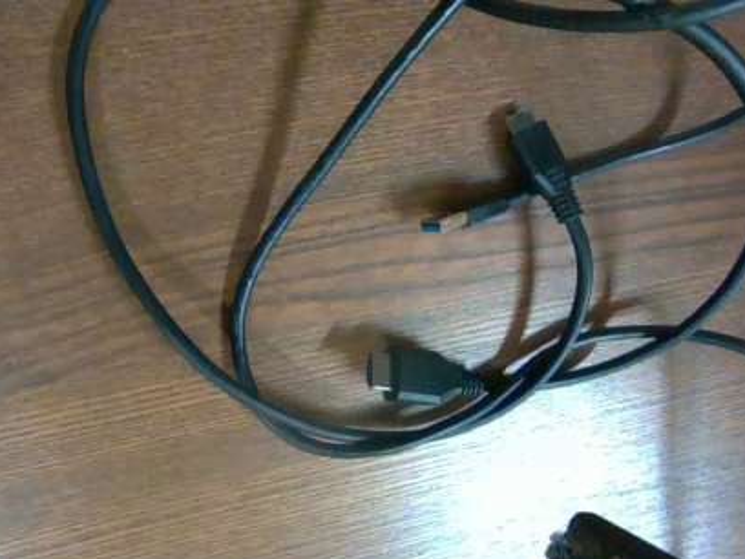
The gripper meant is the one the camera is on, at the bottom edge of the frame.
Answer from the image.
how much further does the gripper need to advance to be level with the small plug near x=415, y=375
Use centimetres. 12 cm
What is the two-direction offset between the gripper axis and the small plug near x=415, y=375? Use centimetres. 5 cm to the right, then 4 cm down
